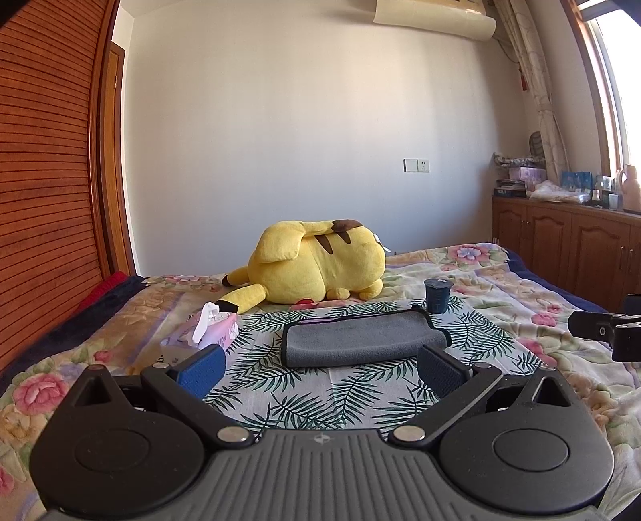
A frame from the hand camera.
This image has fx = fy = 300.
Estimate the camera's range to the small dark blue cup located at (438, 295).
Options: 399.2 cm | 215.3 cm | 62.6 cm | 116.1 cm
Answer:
62.6 cm
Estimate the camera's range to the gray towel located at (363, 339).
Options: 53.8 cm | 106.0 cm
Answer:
53.8 cm
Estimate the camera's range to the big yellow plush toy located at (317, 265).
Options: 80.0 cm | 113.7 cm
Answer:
80.0 cm
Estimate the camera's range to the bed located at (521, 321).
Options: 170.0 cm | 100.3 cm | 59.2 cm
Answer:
59.2 cm
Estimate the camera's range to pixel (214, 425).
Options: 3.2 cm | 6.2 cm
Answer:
6.2 cm
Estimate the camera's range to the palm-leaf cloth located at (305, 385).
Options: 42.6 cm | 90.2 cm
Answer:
42.6 cm
